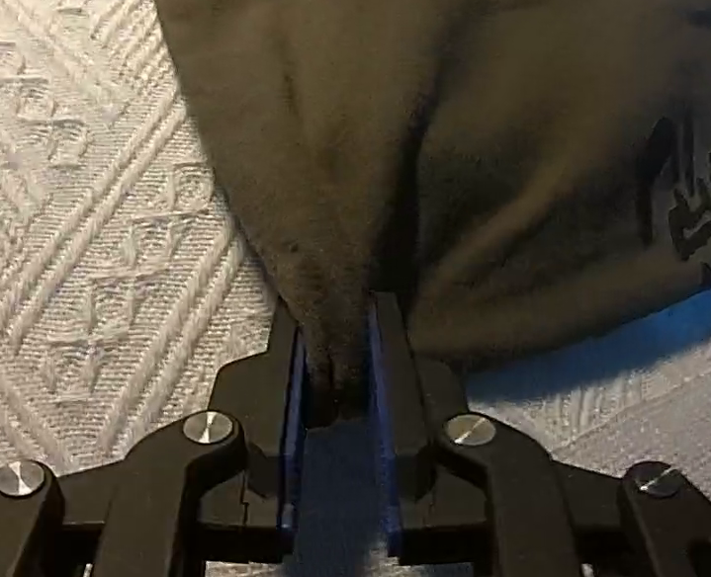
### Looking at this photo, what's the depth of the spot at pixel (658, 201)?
Depth: 0.158 meters.

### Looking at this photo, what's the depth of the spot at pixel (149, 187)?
Depth: 0.134 meters.

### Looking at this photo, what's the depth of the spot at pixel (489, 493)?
Depth: 0.076 meters.

